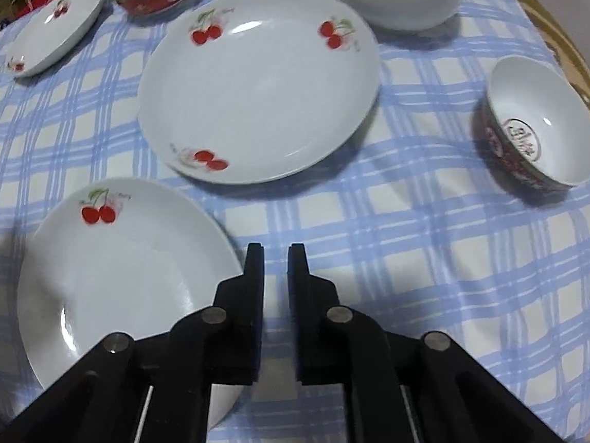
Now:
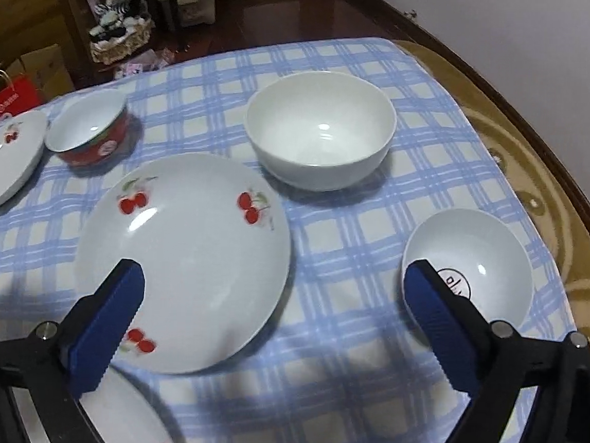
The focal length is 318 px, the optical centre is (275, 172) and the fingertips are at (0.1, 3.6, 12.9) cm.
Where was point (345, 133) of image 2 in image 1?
out of view
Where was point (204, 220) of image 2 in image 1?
[283, 47]
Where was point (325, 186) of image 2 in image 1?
[404, 24]
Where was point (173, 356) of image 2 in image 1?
[247, 171]
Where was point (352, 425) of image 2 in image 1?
[435, 261]
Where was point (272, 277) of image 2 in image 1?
[358, 93]
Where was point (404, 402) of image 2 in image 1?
[488, 239]
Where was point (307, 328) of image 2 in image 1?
[394, 147]
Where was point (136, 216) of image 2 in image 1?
[209, 46]
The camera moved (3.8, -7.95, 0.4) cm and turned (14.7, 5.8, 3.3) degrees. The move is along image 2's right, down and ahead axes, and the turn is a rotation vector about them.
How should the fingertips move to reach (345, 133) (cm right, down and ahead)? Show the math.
Same point in image 1: out of view, so can't triangulate
Depth by eye ≈ 31.9 cm
Right of the camera ≈ 7.2 cm
Down from the camera ≈ -3.9 cm
From the fingertips = (right, down, depth) - fingertips = (7.2, -3.9, 31.9) - (0.1, 3.6, 12.9) = (7.1, -7.5, 19.0) cm
Between the fingers? no
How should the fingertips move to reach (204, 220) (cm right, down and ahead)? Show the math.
Same point in image 1: (283, 47)
Lens distortion: too large to triangulate
Depth by eye ≈ 27.3 cm
Right of the camera ≈ -6.2 cm
Down from the camera ≈ 4.3 cm
From the fingertips = (right, down, depth) - fingertips = (-6.2, 4.3, 27.3) - (0.1, 3.6, 12.9) = (-6.3, 0.7, 14.4) cm
Between the fingers? no
